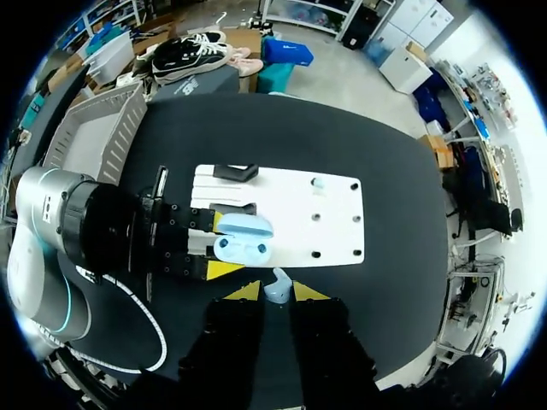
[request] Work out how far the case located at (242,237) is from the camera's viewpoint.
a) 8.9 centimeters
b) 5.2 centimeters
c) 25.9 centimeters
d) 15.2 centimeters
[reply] d)
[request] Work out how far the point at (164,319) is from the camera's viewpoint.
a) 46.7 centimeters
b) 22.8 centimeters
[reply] b)
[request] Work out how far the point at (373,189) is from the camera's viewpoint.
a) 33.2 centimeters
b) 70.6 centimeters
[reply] a)
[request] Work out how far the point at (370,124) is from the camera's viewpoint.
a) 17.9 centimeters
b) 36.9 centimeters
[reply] b)
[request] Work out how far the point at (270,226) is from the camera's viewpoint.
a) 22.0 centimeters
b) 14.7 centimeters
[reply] b)
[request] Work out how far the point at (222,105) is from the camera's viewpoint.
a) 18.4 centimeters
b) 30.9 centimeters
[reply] b)
